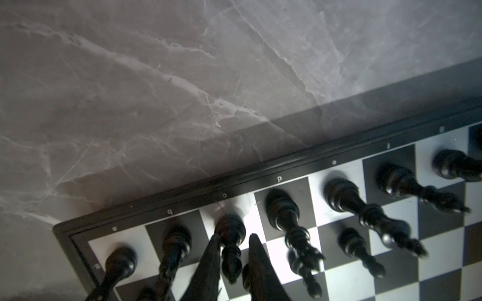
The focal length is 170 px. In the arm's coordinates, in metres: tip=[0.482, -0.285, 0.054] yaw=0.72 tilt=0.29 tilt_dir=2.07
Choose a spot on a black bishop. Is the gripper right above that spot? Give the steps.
Black bishop: pixel (229, 229)
Spot straight below the gripper: (233, 245)
Error right in the picture: about -0.002 m
Error up in the picture: about 0.004 m
Picture right, in the arm's axes = (cos(yaw), sin(yaw)) = (cos(0.72), sin(0.72)) = (0.752, 0.659)
Picture up, in the arm's axes = (-sin(yaw), cos(yaw)) = (-0.659, 0.752)
Move = error right * picture right + error up * picture up = -0.002 * (0.752, 0.659) + 0.004 * (-0.659, 0.752) = (-0.004, 0.002) m
New position = tip + move = (0.482, -0.285) + (-0.004, 0.002) = (0.478, -0.283) m
Length of the move = sqrt((-0.004)^2 + 0.002^2) = 0.004 m
Lined up (within 0.02 m)? 0.004 < 0.02, so yes
